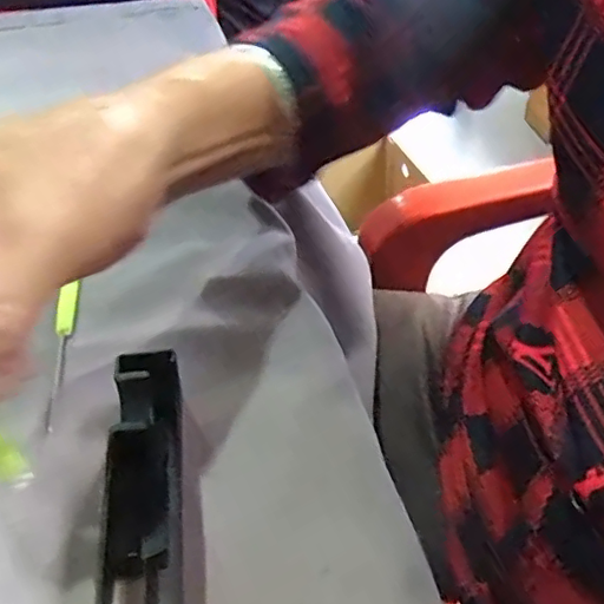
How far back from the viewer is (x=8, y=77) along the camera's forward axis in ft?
1.756

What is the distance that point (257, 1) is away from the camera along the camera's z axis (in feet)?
3.051

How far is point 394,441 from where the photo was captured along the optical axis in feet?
1.309

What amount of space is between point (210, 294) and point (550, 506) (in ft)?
0.603

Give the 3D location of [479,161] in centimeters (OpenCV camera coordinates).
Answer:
(13.5, -10.7, 49.5)

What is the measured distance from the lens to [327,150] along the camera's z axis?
0.326 m

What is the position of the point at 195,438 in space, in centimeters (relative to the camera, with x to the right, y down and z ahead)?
(-4.4, 5.6, 28.4)

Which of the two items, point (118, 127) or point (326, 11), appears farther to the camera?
point (326, 11)

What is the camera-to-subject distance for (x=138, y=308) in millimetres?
338

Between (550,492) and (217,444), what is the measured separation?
5.32 inches

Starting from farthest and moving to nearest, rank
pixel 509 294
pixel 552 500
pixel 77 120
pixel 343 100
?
pixel 509 294, pixel 343 100, pixel 552 500, pixel 77 120

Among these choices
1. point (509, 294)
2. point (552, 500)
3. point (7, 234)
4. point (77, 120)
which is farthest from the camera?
point (509, 294)

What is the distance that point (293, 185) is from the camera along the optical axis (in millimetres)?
328

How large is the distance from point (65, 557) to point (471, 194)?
311mm

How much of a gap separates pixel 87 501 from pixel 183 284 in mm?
121

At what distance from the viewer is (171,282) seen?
0.350m

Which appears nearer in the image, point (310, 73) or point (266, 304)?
point (310, 73)

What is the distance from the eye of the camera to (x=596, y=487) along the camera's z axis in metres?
0.234

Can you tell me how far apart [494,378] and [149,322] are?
0.558 ft

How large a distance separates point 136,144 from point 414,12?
17.1 cm

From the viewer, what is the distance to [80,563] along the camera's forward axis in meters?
0.251

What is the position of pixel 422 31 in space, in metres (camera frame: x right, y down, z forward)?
(0.061, -0.136, 0.323)
